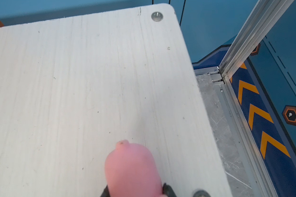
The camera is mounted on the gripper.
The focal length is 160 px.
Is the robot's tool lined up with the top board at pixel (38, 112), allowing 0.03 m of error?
no

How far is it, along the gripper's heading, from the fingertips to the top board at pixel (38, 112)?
5.5 cm

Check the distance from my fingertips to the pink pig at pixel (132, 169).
1.8 cm

